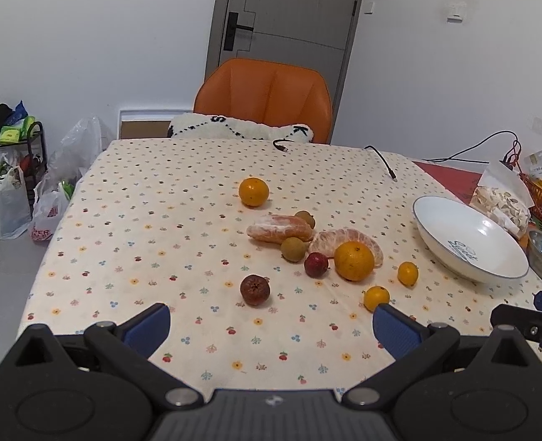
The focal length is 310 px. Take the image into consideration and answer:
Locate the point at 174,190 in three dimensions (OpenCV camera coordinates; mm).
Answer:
(-133, -41, 413)

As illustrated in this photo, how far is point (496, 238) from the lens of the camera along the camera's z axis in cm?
40.7

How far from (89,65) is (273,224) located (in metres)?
1.695

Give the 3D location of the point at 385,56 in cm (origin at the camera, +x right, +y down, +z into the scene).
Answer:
(61.8, -90.2, 143.6)

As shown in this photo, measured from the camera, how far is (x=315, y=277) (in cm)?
30.8

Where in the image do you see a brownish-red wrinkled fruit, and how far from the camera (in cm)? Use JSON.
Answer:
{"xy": [255, 290], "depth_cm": 25.6}

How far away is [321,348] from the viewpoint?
0.234m

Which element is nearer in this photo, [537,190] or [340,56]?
[537,190]

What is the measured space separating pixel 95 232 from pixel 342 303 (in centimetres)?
27.4

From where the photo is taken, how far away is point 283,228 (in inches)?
12.64

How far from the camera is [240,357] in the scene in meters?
0.217

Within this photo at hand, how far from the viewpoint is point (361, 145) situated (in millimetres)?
1724

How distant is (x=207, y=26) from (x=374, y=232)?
160.2cm

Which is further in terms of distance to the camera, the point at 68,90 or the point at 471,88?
the point at 68,90

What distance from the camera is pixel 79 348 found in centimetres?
7.8

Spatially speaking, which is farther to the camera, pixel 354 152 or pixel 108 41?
pixel 108 41

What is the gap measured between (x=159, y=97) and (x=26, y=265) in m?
1.165

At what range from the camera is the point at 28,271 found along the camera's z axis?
1140mm
